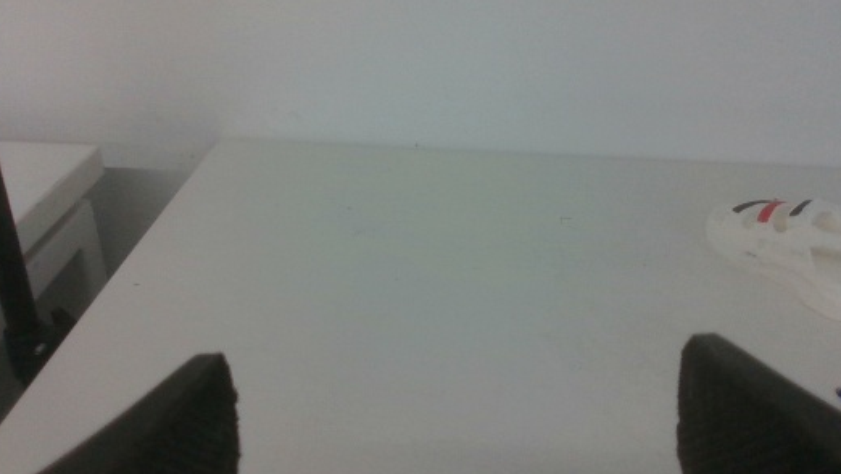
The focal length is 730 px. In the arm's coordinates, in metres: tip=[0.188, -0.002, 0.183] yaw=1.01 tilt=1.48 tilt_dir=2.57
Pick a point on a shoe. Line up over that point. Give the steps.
Shoe: at (803, 249)
Spot straight below the gripper: below the picture
Offset right in the picture ≈ 0.235 m
Offset up in the picture ≈ 0.310 m
Picture right, in the arm's axes = (cos(yaw), sin(yaw)) = (cos(1.01), sin(1.01)) = (0.532, 0.847)
Picture up, in the arm's axes = (-sin(yaw), cos(yaw)) = (-0.847, 0.532)
Move = offset right × picture right + offset up × picture up = 0.235 × (0.532, 0.847) + 0.310 × (-0.847, 0.532) = (-0.138, 0.364) m
New position = tip + move = (0.188, -0.002) + (-0.138, 0.364) = (0.050, 0.362) m
Distance to move = √((-0.138)² + 0.364²) = 0.389 m
Lined up to begin with (within 0.02 m)? 0.389 ≥ 0.02, so no
